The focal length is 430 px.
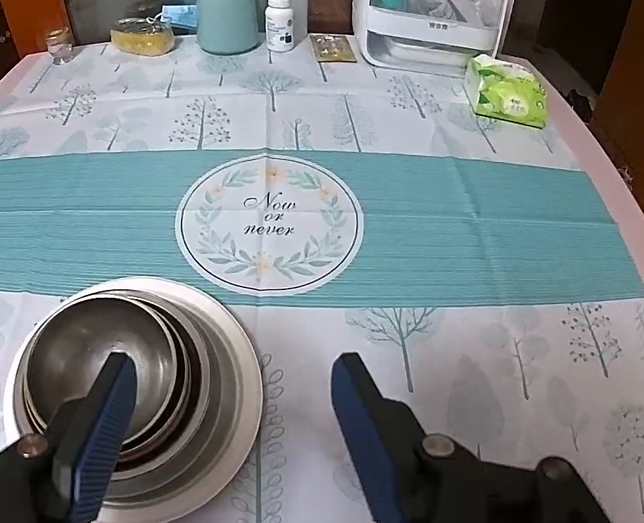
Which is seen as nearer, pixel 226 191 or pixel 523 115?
pixel 226 191

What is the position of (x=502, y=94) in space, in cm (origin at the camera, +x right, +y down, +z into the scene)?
(29.9, -25.6, 60.8)

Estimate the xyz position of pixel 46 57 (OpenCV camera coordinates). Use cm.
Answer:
(-56.0, -43.7, 69.3)

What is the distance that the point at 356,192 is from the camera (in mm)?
497

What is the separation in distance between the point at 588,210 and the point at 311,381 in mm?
462

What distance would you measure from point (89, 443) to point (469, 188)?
0.520m

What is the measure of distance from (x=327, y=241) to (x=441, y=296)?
0.131 meters

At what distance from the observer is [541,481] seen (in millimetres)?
82

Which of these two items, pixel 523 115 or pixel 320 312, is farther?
pixel 523 115

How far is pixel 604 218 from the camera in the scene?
0.525m

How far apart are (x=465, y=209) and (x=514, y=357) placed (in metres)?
0.191

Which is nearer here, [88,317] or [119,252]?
[88,317]

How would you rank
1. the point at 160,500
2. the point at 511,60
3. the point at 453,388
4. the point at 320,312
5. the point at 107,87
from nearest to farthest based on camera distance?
the point at 160,500
the point at 453,388
the point at 320,312
the point at 107,87
the point at 511,60

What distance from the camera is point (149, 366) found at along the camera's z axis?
0.258 metres

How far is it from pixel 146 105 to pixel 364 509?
59.5cm

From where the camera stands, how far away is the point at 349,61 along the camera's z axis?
70.0cm

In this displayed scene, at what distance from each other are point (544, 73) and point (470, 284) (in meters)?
2.764

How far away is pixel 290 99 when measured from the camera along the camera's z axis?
608mm

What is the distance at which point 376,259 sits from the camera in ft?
1.451

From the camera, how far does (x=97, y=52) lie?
697 mm

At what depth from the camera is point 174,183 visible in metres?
0.482

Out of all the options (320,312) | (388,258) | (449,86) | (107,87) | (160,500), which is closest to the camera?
(160,500)

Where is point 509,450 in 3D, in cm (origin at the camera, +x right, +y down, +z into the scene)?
(17.3, 16.4, 33.0)
